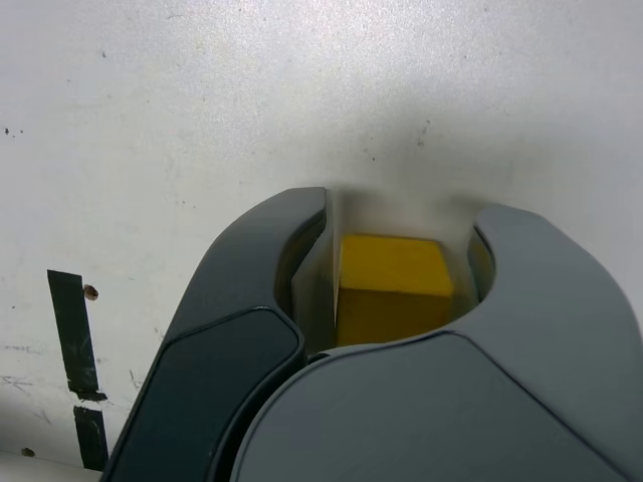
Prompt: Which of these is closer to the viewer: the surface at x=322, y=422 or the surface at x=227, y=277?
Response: The surface at x=322, y=422.

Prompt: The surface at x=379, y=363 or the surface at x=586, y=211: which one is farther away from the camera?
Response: The surface at x=586, y=211.

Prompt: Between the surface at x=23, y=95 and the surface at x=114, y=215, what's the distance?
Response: ~0.06 meters.

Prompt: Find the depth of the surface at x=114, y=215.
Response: ~0.18 meters.

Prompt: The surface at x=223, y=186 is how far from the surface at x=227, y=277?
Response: ~0.09 meters.

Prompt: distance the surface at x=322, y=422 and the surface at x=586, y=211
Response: ~0.14 meters.

